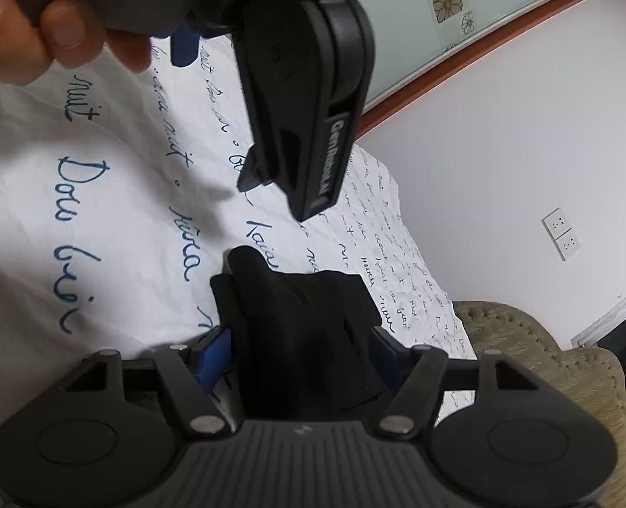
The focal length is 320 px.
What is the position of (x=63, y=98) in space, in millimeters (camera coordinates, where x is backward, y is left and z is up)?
(-117, 130, 82)

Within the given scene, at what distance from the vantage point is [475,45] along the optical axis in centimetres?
102.6

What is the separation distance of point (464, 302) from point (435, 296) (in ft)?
1.634

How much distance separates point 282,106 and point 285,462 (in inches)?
3.81

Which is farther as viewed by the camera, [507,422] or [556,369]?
[556,369]

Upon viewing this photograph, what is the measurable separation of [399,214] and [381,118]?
0.615 metres

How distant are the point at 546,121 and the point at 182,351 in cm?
138.8

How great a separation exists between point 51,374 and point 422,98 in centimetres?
139.5

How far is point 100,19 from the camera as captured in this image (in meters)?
0.060

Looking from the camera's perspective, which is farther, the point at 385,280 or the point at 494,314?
the point at 494,314

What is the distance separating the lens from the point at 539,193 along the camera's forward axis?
96.1cm

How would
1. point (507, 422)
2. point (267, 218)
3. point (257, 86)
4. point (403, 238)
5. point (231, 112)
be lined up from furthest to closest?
point (403, 238), point (231, 112), point (267, 218), point (257, 86), point (507, 422)

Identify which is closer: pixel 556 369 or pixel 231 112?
pixel 231 112

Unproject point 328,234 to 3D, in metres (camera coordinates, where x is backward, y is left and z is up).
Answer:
(-0.329, -0.016, 0.019)

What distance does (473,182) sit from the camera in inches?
42.51

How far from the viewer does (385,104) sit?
1.199 m

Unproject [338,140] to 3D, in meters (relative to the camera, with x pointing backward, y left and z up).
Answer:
(-0.101, -0.009, 0.037)

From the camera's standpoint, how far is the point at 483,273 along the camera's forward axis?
1049 mm

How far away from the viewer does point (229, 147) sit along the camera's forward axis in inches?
9.66

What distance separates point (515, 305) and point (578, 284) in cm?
27.4

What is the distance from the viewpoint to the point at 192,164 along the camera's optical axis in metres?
0.193

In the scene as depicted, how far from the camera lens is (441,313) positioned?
0.617m

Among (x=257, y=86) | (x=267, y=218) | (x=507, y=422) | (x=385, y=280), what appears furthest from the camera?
(x=385, y=280)
